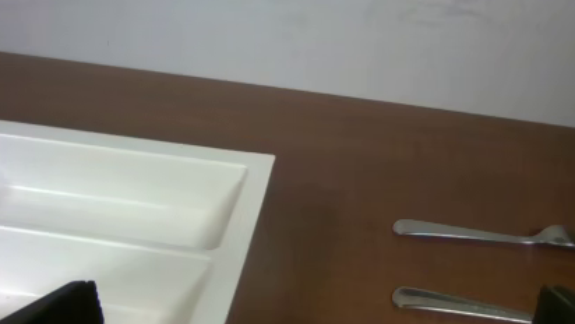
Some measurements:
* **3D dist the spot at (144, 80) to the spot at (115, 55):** 7.1 centimetres
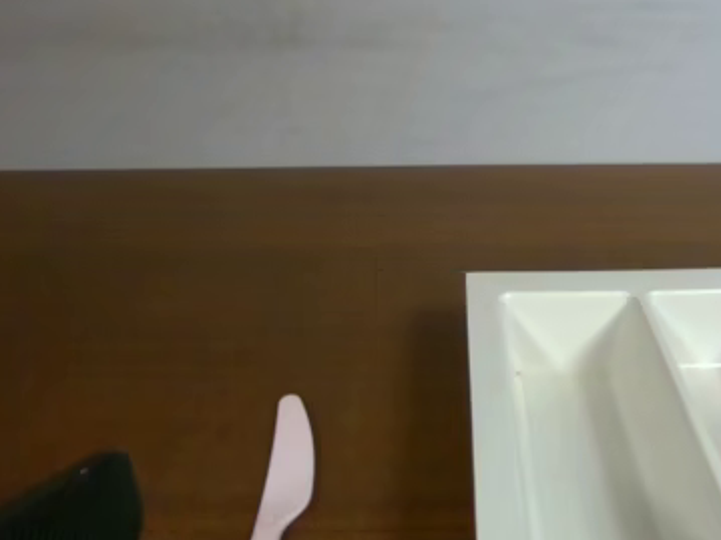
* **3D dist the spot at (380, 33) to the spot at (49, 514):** 53.2 centimetres
